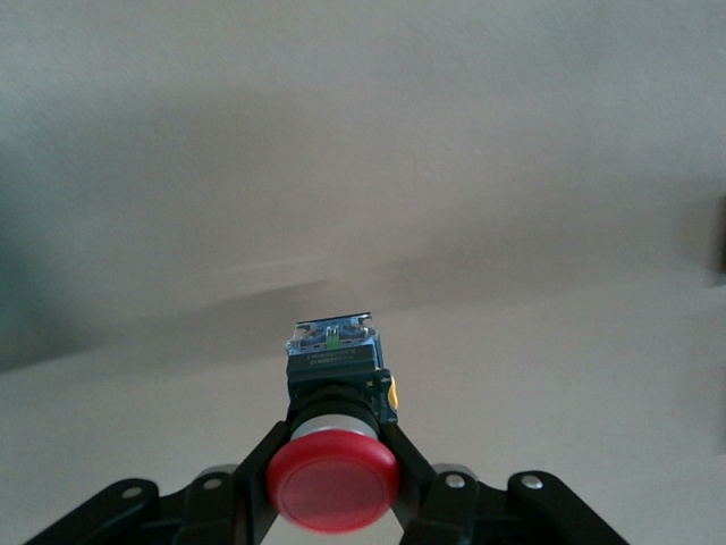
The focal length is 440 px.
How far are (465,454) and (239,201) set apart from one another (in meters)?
0.24

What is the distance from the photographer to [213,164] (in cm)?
20.6

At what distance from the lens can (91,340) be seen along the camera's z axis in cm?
24.0

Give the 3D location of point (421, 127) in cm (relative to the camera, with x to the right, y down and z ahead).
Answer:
(2.6, -7.1, 21.0)

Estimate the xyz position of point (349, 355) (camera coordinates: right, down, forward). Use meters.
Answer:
(-0.006, 0.029, 0.161)

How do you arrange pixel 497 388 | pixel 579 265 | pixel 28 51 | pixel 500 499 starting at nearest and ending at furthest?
pixel 500 499
pixel 28 51
pixel 579 265
pixel 497 388

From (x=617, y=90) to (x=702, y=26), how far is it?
0.142ft

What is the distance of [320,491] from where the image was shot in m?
0.12

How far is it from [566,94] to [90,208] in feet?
0.77

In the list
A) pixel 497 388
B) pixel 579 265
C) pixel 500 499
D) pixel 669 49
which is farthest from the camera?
pixel 497 388

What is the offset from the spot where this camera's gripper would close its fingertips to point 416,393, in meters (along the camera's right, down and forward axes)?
(0.043, 0.013, 0.122)

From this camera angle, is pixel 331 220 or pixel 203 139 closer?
pixel 203 139

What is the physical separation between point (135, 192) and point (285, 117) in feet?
0.26

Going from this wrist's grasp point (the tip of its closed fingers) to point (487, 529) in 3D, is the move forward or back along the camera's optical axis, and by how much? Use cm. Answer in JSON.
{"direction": "back", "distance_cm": 6.4}

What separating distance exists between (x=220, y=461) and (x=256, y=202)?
0.599ft

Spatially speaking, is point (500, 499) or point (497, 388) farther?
point (497, 388)

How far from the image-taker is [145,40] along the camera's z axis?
180 millimetres

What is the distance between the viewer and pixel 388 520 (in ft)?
0.30

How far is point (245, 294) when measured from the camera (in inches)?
9.40

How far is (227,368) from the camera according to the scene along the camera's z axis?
0.26 metres

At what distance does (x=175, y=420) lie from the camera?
0.27 meters

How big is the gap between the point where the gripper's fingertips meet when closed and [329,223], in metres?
0.11

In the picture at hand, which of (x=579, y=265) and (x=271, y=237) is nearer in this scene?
(x=271, y=237)

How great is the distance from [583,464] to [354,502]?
0.953 feet

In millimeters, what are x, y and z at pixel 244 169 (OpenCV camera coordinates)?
(-58, -51, 209)

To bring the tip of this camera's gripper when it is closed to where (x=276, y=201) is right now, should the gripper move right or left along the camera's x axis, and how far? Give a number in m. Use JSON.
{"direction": "left", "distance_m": 0.034}

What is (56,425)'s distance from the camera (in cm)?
26.3
